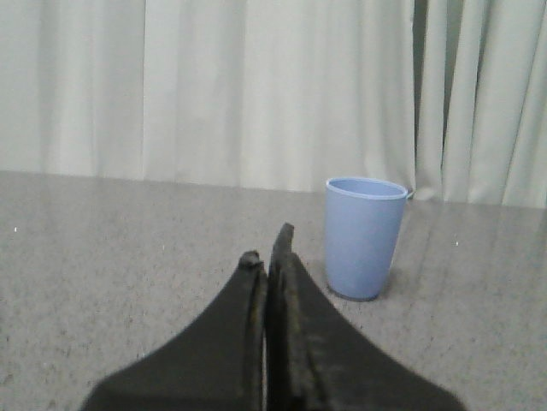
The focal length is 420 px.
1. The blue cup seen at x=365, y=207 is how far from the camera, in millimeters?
The blue cup seen at x=365, y=207 is at a depth of 378mm.
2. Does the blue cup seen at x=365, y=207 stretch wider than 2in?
yes
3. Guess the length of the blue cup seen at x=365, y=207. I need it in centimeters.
End to end, the blue cup seen at x=365, y=207 spans about 12.6cm.
